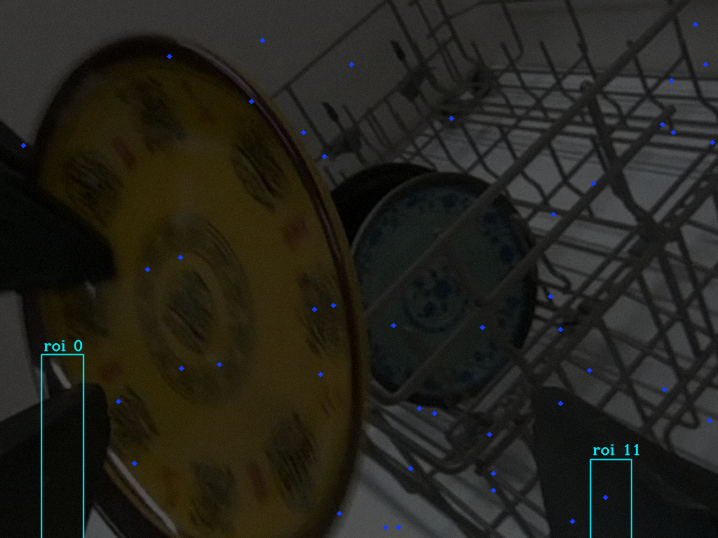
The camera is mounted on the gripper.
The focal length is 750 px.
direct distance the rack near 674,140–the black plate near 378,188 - 28 centimetres
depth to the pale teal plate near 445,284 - 49 centimetres
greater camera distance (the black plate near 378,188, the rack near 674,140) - the rack
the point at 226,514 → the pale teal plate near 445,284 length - 30 centimetres
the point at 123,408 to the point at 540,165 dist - 53 centimetres
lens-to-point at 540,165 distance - 69 centimetres
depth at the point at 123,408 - 23 centimetres
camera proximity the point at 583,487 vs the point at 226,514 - the point at 583,487
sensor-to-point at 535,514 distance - 45 centimetres
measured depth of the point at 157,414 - 23 centimetres
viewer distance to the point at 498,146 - 75 centimetres
